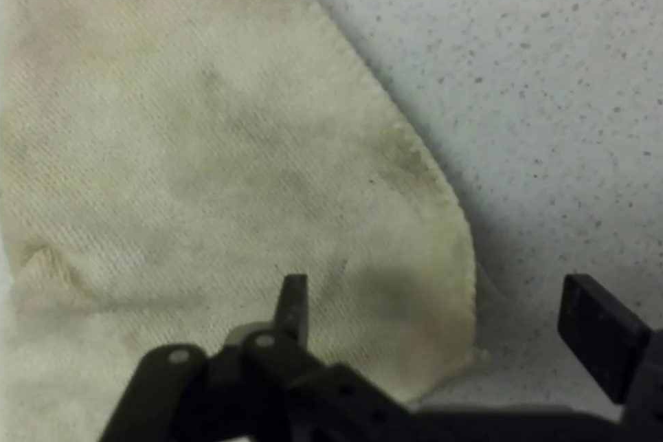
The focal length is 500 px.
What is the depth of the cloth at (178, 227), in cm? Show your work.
True span ≈ 18.1 cm
Edge pixels: (1, 227), (468, 227)
Span in pixels = 468 - 1 = 467 px
Depth = focal length × true span / span in pixels = 500 × 18.1 / 467 = 19.4 cm
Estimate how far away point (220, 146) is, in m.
0.187
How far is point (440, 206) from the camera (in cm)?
19.1
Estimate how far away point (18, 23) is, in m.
0.178
